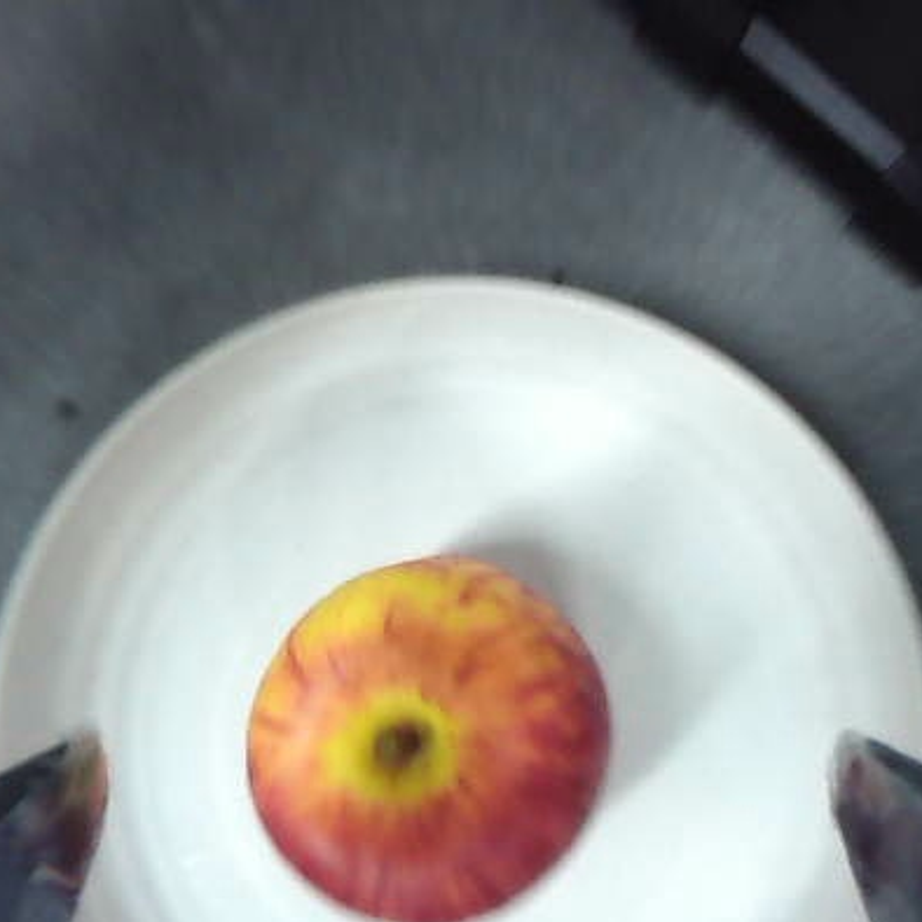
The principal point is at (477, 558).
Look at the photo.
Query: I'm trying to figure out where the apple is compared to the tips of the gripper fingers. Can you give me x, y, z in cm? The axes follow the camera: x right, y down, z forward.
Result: -0.8, 0.4, 4.3
